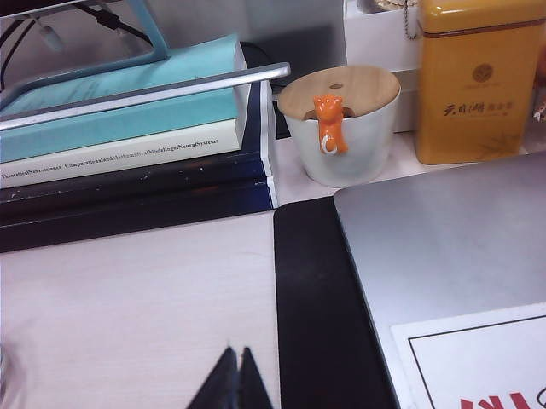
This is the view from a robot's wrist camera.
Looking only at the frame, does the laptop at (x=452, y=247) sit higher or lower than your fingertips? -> higher
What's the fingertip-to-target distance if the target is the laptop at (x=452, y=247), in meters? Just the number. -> 0.194
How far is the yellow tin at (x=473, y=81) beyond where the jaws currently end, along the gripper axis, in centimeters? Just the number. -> 25.3
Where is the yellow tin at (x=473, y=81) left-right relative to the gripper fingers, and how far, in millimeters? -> right by 158
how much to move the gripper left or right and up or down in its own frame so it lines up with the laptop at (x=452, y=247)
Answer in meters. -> right by 0.117, then down by 0.072
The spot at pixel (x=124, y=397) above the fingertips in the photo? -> no
